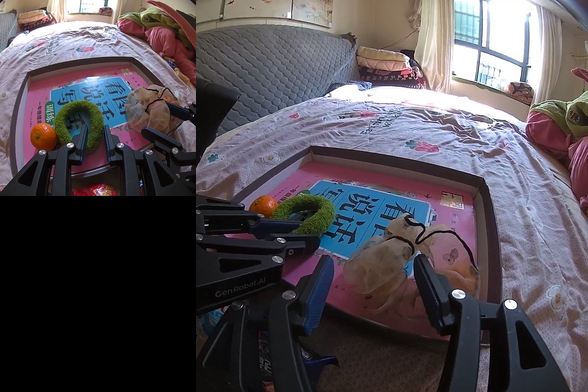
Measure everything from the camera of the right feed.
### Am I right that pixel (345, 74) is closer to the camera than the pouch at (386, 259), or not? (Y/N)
N.

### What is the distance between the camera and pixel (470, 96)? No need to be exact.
Somewhere near 224 cm.

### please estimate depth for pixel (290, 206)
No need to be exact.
It's about 18 cm away.

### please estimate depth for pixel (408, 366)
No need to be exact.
About 9 cm.

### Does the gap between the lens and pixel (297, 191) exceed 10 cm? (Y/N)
Y.

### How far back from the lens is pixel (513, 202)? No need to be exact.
Somewhere near 26 cm.

